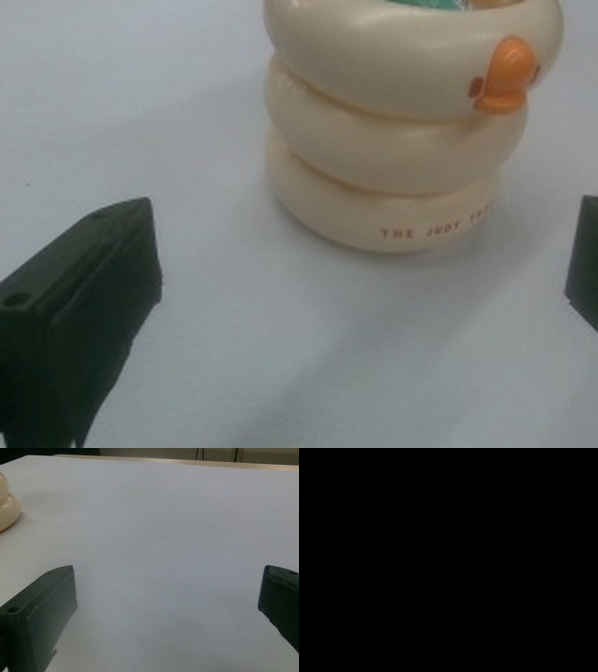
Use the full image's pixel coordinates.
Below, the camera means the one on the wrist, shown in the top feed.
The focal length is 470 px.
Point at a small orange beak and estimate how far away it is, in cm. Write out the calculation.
Pixel: (506, 77)
Edges: (487, 111), (529, 46)
Size in pixels = √((529 - 487)² + (111 - 46)²) = 77 px
Actual size ≈ 2.0 cm
Distance = focal length · actual size / size in pixels = 470 · 2.0 / 77 = 12.2 cm
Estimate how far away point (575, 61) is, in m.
0.33
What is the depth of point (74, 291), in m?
0.06
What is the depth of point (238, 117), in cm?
25.5
